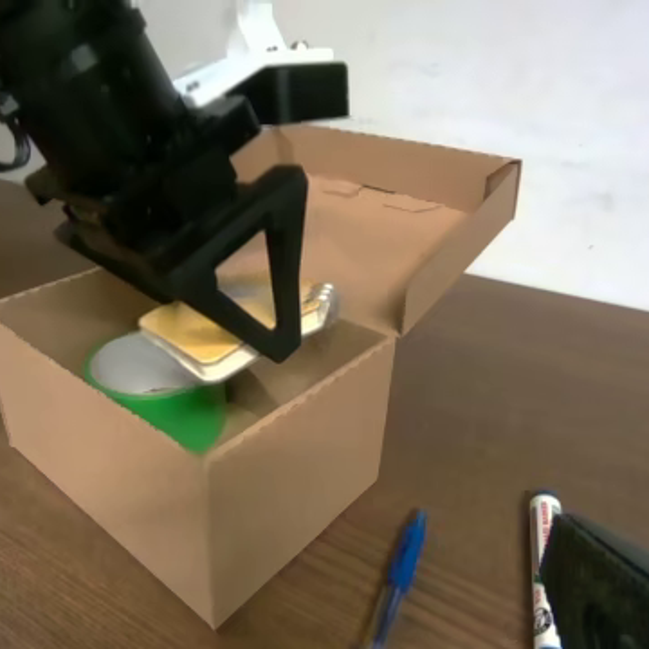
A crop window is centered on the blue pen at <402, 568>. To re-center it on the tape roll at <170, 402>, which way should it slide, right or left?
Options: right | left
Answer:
left
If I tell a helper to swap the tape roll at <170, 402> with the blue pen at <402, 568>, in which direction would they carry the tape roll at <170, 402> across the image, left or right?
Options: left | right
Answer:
right
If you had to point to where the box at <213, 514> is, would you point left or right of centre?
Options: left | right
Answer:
left
